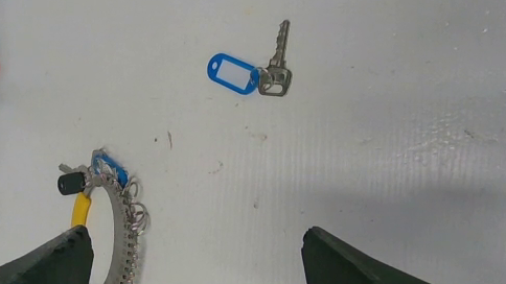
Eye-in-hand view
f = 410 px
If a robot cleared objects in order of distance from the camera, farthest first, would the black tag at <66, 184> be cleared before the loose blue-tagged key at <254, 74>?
yes

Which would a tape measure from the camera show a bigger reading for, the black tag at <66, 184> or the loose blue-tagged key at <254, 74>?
the black tag

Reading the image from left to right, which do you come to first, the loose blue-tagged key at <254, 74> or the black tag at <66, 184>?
the black tag

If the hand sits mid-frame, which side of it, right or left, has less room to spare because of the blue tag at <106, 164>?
left

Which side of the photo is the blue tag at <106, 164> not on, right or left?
right

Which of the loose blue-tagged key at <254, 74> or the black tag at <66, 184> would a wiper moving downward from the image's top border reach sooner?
the loose blue-tagged key

